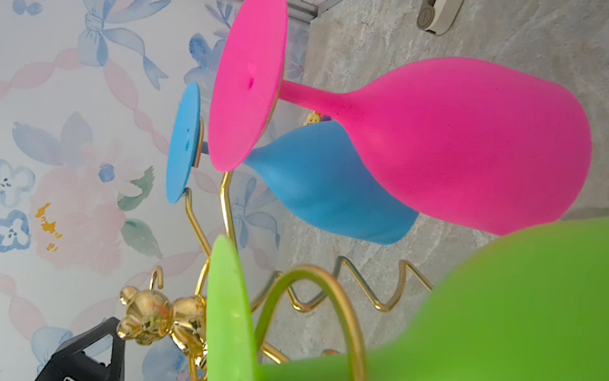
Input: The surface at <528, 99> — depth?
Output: ~206 millimetres.
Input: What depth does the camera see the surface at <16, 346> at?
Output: ~652 millimetres.
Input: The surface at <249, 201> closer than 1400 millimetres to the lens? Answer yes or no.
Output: Yes.
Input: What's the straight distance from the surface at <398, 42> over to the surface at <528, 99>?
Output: ~408 millimetres.
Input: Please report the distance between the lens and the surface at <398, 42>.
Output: ~586 millimetres.
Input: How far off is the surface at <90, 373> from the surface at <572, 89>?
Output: ~465 millimetres.
